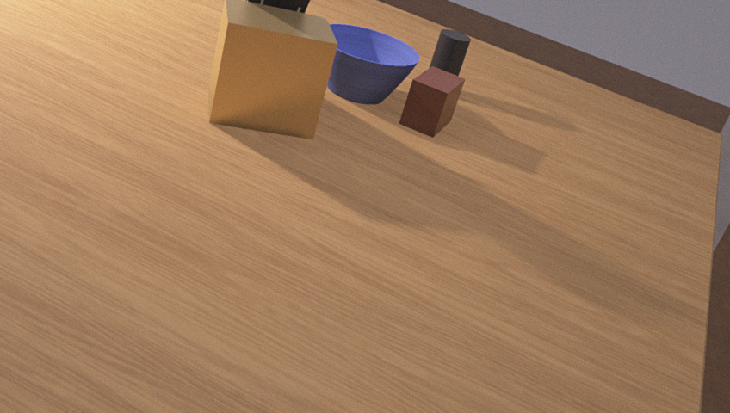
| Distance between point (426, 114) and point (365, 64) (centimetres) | 7.4 cm |
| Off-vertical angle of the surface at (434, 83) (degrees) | 89 degrees |
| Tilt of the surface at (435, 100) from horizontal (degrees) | 90 degrees |
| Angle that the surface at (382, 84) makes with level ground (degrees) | 65 degrees |
